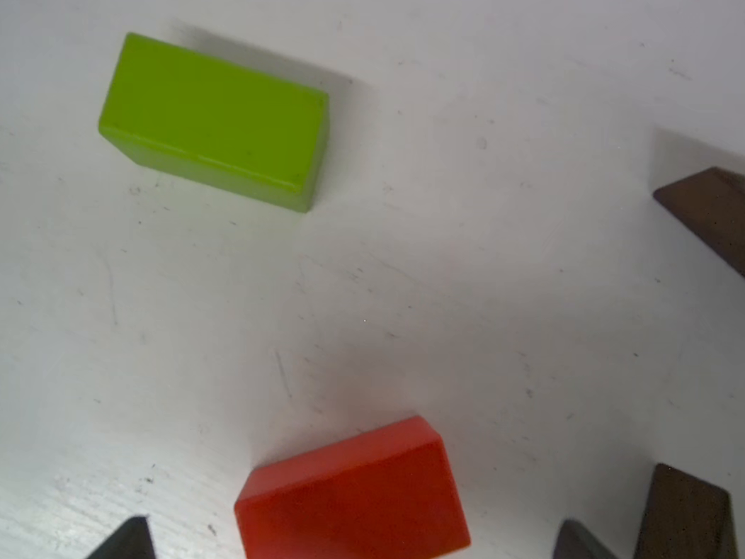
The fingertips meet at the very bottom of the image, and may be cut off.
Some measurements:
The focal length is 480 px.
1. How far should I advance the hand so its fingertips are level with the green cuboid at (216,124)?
The green cuboid at (216,124) is 8 cm ahead.
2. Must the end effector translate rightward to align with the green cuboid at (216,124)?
No
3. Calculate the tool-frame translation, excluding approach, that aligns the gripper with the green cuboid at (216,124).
It's 4 cm left and 6 cm up.
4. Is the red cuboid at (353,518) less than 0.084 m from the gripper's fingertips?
Yes
